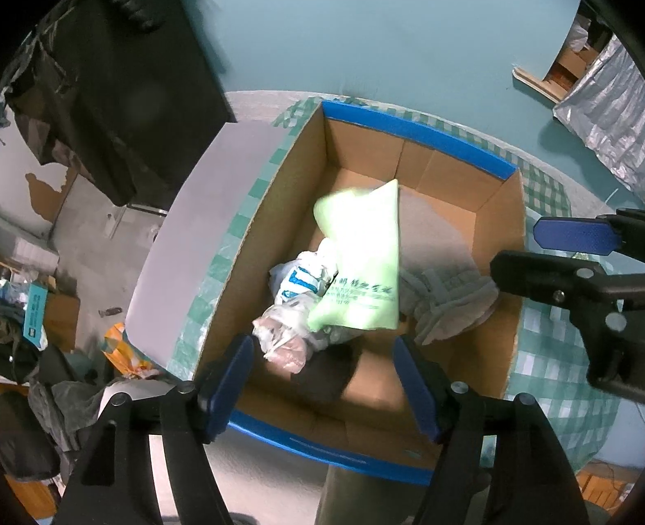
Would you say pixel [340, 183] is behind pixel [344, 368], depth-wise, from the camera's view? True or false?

true

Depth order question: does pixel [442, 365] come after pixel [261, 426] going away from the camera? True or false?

true

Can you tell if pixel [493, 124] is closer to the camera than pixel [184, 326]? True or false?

false

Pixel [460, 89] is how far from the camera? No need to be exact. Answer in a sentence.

Measured from the camera, pixel [460, 89] is 56 cm away.

